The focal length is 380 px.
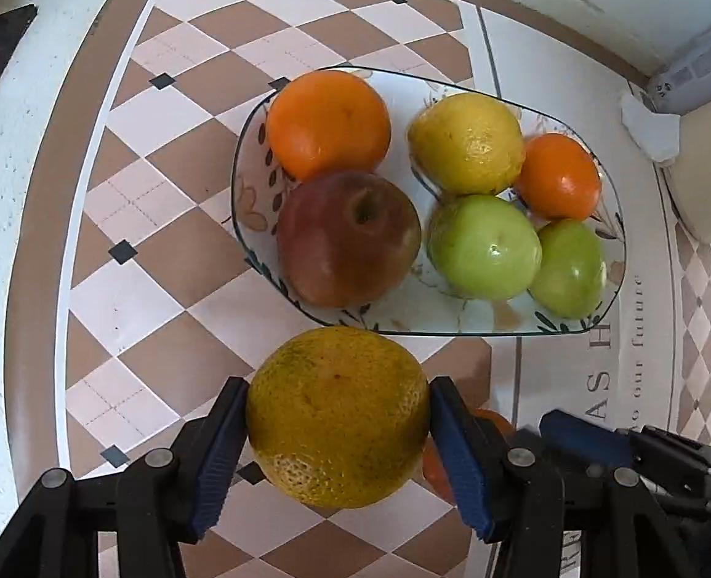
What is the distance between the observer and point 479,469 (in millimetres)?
76

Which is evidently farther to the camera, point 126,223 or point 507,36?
point 507,36

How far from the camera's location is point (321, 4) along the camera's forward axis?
0.781ft

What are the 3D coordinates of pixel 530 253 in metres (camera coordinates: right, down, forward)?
(0.091, -0.018, 0.180)

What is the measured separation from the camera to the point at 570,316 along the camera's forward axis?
204 millimetres

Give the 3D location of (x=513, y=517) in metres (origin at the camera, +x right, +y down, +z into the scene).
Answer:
(0.033, 0.047, 0.062)

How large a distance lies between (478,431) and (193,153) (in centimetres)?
21.0

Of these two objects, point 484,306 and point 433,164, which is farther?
point 484,306

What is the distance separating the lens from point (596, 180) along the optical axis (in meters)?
0.205

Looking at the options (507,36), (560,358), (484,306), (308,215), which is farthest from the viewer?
(507,36)

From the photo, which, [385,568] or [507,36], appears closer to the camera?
[385,568]

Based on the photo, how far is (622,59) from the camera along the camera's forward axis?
332 mm

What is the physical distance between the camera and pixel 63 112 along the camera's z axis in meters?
0.184

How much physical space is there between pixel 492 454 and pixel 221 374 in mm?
156

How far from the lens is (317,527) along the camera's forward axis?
0.637 ft

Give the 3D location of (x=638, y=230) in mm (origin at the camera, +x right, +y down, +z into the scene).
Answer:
(274, -55, 286)

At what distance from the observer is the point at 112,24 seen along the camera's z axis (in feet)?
0.646

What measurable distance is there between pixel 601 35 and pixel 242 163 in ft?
1.470

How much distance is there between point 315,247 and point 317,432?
0.079 meters

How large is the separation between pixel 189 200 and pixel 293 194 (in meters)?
0.080

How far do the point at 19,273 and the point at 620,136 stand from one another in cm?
53.0

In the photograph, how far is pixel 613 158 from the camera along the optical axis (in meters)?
0.290

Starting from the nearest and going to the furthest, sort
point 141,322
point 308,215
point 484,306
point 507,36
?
point 308,215, point 141,322, point 484,306, point 507,36
